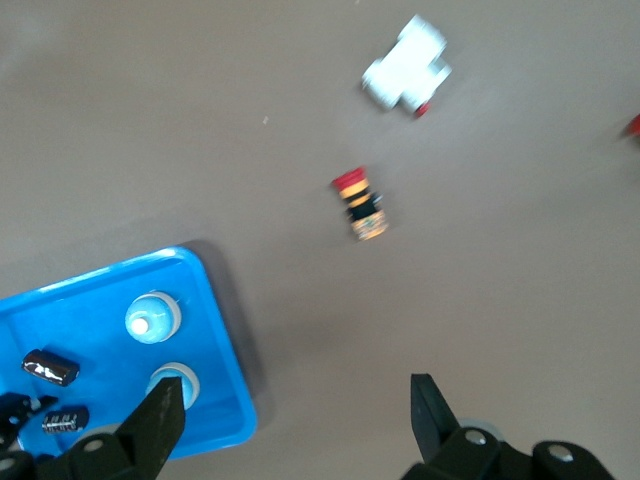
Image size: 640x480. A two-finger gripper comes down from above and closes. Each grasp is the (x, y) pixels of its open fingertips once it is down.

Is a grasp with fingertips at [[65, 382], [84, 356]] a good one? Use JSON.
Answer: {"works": true}

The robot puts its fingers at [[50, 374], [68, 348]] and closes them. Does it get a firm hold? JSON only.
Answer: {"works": true}

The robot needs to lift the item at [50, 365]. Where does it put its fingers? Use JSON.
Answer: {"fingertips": [[74, 384], [83, 357]]}

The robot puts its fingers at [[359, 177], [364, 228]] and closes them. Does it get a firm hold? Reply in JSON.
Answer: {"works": false, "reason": "too_narrow"}

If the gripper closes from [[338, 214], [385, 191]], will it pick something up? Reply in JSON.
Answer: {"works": true}

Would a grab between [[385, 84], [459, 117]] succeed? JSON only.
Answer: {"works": false, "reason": "finger_hits_object"}

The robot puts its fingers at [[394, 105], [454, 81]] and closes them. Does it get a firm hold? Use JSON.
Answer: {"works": false, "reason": "finger_hits_object"}

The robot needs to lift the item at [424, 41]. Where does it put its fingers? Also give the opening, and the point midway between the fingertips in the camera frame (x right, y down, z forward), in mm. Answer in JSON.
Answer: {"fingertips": [[370, 59], [444, 94]], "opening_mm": 90, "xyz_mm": [93, -180, 422]}

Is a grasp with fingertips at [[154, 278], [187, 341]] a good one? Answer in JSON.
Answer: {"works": false, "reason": "slips"}

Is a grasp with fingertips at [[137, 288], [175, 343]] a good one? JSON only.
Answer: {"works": true}

